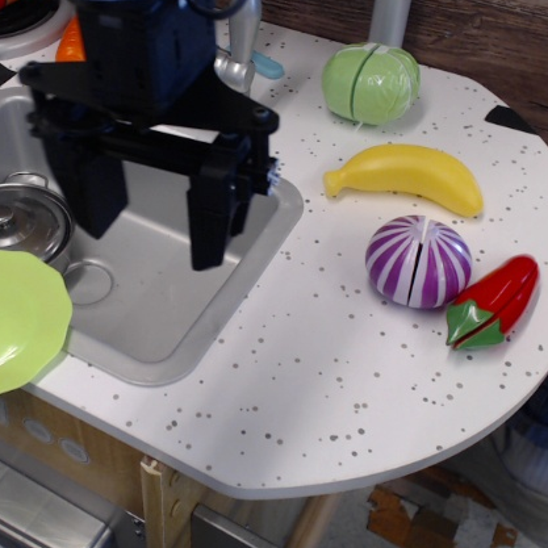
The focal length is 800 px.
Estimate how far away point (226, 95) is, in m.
0.271
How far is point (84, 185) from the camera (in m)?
0.307
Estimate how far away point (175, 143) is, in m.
0.283
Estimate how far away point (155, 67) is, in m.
0.255
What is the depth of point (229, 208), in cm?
27.6
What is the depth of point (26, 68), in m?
0.296
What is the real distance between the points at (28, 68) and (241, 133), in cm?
8.5
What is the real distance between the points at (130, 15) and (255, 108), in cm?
5.1
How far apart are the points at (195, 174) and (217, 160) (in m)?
0.009
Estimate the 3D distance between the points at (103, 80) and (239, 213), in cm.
7.4
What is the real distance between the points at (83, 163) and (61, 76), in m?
0.033
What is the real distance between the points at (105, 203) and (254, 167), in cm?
8.0
